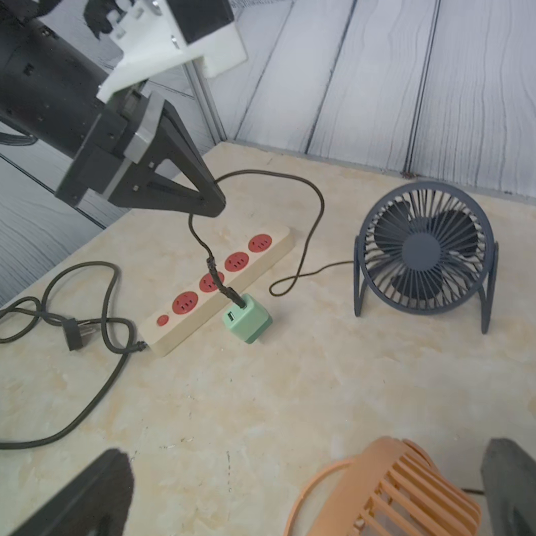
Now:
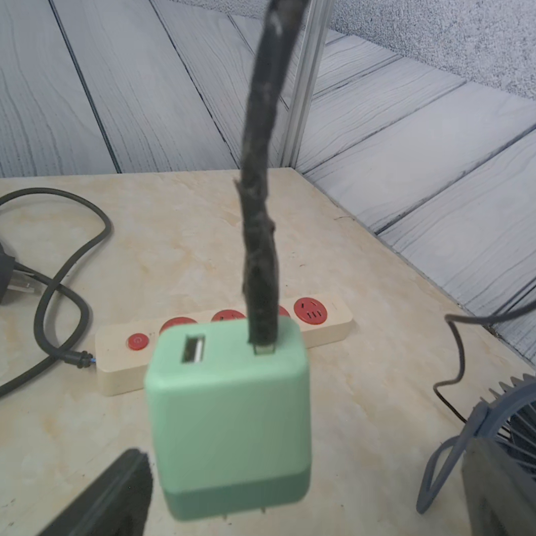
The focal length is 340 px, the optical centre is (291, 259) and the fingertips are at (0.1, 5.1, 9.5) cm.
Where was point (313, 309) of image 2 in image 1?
[261, 241]
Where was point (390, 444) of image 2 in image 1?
[337, 291]
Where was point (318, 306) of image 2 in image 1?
[264, 237]
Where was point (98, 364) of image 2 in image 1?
[148, 343]
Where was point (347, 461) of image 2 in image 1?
[311, 315]
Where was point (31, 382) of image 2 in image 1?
[121, 371]
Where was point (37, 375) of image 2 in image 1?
[122, 366]
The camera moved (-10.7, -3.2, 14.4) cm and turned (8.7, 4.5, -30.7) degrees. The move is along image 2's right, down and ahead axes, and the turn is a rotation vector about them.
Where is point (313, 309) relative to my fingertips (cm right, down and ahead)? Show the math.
Same point in image 1: (261, 241)
Lens distortion: small
Without the rotation = (261, 241) rotated by (-8.7, -4.5, 30.7) degrees = (235, 270)
Parallax in x = 235 - 313 = -78 px
Pixels from centre = 235 - 291 = -56 px
Depth = (focal length * move right - pixels from centre * move ahead) / parallax = (340 * (-10.7) - (-56) * 14.4) / (-78) = (-3638 - (-806.4)) / (-78) = -2831.6 / (-78) = 36.3 cm
Right of the camera ≈ 2.4 cm
Down from the camera ≈ 5.0 cm
Offset = (right, down, depth) - fingertips = (2.4, 5.0, 36.3) - (0.1, 5.1, 9.5) = (2.3, -0.1, 26.8) cm
Is that point where the fingertips would close? no
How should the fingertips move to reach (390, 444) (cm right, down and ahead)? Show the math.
Same point in image 1: (337, 291)
Lens distortion: small
Without the rotation = (337, 291) rotated by (-8.7, -4.5, 30.7) degrees = (275, 354)
Parallax in x = 275 - 390 = -115 px
Pixels from centre = 275 - 291 = -16 px
Depth = (focal length * move right - pixels from centre * move ahead) / parallax = (340 * (-10.7) - (-16) * 14.4) / (-115) = (-3638 - (-230.4)) / (-115) = -3407.6 / (-115) = 29.6 cm
Right of the camera ≈ 8.7 cm
Down from the camera ≈ 14.9 cm
Offset = (right, down, depth) - fingertips = (8.7, 14.9, 29.6) - (0.1, 5.1, 9.5) = (8.6, 9.8, 20.1) cm
Is that point where the fingertips would close? no
